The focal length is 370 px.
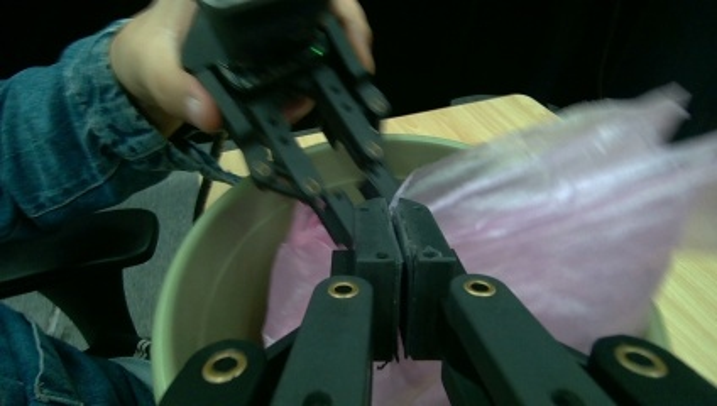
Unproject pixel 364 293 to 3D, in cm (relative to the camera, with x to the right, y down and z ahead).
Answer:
(0.1, 1.7, 6.9)

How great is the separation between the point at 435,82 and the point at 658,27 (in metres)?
0.741

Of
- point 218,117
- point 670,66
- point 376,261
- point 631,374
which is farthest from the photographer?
point 670,66

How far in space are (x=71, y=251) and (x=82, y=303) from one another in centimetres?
7.5

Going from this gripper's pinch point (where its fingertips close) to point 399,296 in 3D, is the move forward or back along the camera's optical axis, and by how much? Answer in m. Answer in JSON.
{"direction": "back", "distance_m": 0.032}

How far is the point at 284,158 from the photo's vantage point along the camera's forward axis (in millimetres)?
169

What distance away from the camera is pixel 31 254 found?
1.317 ft

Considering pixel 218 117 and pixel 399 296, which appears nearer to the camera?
pixel 399 296

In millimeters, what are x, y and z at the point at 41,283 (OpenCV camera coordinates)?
(-345, 88, 398)

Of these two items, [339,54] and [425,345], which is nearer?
[425,345]

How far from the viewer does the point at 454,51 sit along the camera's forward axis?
1.392 metres

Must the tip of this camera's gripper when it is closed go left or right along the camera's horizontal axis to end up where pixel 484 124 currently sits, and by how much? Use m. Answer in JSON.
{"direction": "right", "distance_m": 0.199}

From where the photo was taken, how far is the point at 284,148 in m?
0.168

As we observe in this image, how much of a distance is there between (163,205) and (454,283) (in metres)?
1.572

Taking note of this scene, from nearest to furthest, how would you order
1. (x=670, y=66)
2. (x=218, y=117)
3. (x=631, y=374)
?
(x=631, y=374) < (x=218, y=117) < (x=670, y=66)

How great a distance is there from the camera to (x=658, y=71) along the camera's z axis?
50.99 inches

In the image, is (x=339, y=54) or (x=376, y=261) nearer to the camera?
(x=376, y=261)

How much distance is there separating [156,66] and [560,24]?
5.075 feet

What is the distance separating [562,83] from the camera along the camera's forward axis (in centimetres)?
152.2

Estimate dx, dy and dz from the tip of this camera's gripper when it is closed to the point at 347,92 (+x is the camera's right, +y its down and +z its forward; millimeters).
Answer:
(-14, -58, 59)

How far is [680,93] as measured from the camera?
129.9 centimetres

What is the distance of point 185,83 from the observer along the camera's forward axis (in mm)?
167

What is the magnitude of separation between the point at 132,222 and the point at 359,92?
1.275 feet

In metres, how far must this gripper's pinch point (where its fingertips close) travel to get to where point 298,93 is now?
0.095

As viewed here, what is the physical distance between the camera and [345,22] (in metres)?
0.172

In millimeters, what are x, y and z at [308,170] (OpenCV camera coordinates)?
(-23, -16, 175)

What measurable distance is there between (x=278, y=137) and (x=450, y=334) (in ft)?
0.398
